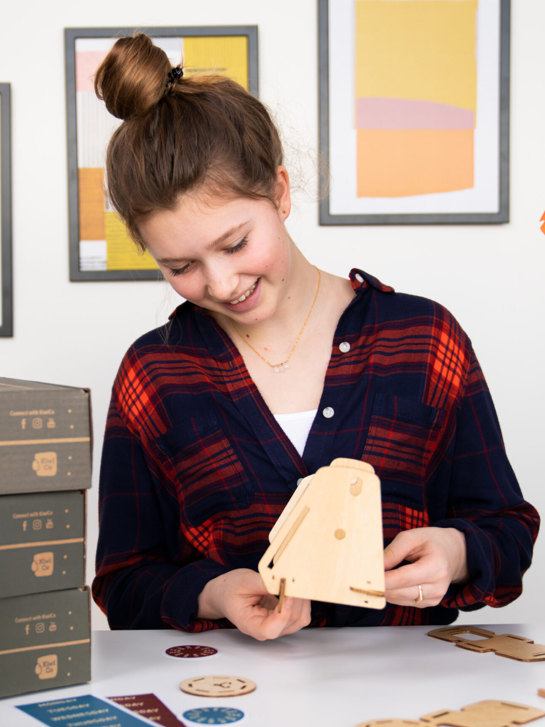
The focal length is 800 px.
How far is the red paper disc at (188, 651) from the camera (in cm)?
98.3
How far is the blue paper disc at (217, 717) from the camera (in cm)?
77.9
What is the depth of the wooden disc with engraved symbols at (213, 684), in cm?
85.6
